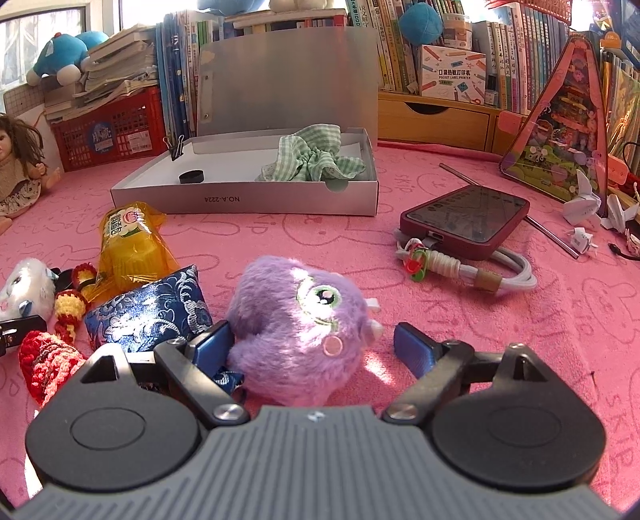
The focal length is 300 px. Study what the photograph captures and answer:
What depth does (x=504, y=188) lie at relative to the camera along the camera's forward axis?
1.109 ft

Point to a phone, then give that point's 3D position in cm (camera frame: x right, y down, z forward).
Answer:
[463, 220], at (11.8, -2.8, 21.8)

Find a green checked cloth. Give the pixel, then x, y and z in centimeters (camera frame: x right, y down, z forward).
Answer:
(316, 157), at (-0.1, -10.4, 30.4)

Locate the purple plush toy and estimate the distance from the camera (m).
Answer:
(304, 328), 0.123 m

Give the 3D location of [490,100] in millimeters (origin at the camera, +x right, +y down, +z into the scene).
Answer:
(298, -266, 400)

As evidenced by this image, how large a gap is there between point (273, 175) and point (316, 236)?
0.08 metres

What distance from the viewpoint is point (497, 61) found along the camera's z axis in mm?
368

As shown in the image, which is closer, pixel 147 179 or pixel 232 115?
pixel 147 179

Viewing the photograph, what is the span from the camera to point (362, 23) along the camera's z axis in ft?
1.37

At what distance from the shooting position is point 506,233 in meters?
0.21

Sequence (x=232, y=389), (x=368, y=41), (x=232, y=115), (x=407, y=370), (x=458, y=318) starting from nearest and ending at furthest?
(x=232, y=389) < (x=407, y=370) < (x=458, y=318) < (x=368, y=41) < (x=232, y=115)

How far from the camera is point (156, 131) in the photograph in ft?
1.62

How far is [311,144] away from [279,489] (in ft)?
1.06

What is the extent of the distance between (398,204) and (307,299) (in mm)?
198

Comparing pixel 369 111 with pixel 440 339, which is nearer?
pixel 440 339

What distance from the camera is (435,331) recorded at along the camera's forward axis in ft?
0.54

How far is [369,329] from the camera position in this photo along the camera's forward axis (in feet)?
0.42

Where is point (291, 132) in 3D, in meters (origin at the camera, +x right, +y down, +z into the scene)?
(-0.042, -0.194, 0.444)

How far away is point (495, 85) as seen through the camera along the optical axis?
1.276ft

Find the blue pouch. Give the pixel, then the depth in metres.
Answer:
(153, 308), 0.134 metres

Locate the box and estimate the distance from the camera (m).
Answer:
(247, 200), 0.273 m

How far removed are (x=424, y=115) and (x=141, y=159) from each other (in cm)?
54.6
